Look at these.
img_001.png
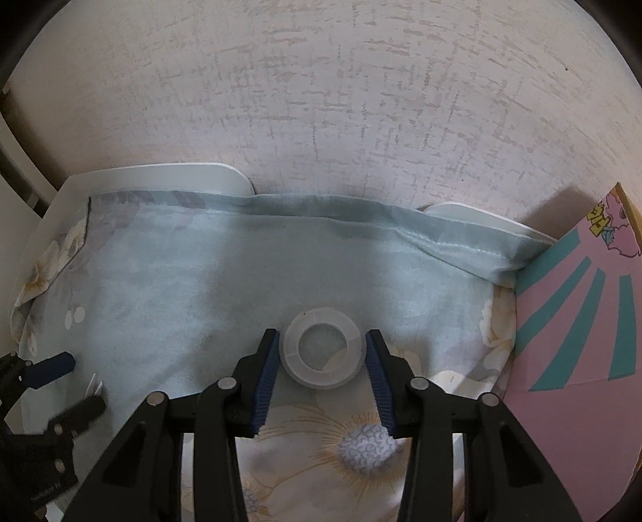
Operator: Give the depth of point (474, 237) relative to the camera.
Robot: 0.146 m.
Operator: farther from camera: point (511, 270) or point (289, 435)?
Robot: Point (511, 270).
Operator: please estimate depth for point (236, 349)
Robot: 0.137 m.
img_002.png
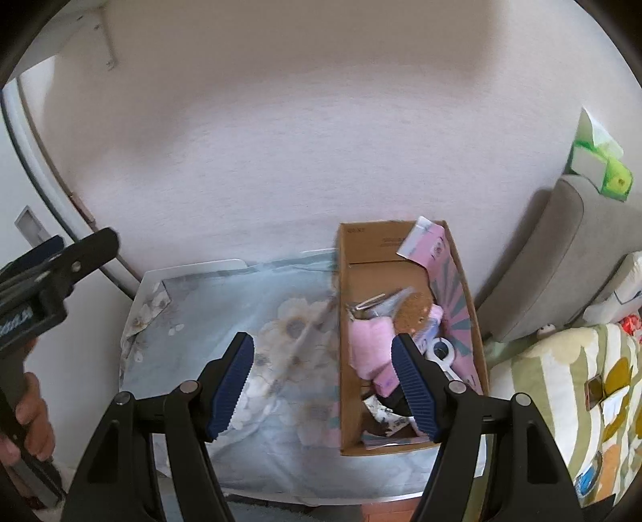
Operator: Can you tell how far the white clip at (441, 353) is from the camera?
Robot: 0.285 m.
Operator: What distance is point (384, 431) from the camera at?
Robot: 0.253 m.
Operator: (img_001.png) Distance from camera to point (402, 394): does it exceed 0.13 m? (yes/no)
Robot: No.
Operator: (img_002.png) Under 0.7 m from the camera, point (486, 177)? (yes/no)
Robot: Yes.
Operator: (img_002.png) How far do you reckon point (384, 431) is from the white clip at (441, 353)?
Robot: 0.125 m.
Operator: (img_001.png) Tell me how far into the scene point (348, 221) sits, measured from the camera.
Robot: 0.169 m.
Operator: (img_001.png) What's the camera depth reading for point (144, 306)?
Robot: 0.146 m.
